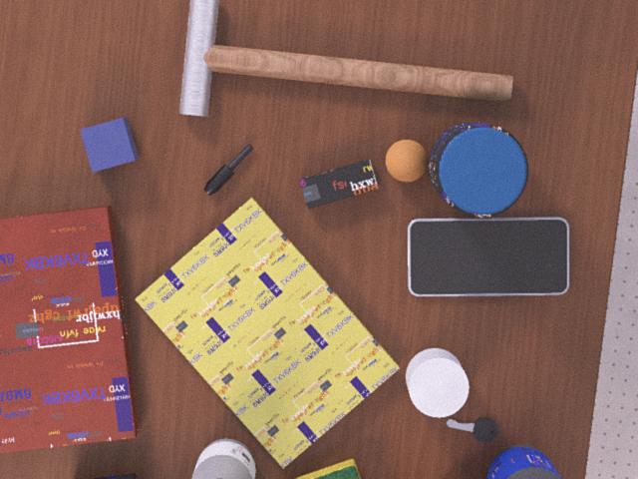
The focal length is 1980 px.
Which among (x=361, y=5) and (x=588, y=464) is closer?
(x=361, y=5)

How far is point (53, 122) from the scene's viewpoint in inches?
74.04

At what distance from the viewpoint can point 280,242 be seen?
1872 millimetres

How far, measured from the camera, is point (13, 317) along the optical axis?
6.099ft

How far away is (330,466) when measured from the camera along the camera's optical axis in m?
1.900

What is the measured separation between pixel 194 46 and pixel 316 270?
0.242 metres

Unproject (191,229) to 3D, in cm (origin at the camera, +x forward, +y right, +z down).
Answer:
(188.7, -12.1, -1.0)

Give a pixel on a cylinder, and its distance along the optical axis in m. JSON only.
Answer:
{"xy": [437, 382], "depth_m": 1.826}

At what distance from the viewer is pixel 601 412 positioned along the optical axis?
8.543 ft

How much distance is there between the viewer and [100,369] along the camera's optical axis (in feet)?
6.109

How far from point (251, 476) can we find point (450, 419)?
0.208m

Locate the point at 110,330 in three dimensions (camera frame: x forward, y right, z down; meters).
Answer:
(1.860, -0.196, 0.086)

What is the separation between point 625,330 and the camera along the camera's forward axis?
259.6cm

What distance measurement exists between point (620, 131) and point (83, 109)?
1.673 feet

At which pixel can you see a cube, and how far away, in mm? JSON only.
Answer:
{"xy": [109, 144], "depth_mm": 1841}

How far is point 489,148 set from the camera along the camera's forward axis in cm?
174.5

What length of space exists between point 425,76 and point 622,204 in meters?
0.797

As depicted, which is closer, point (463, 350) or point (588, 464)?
point (463, 350)
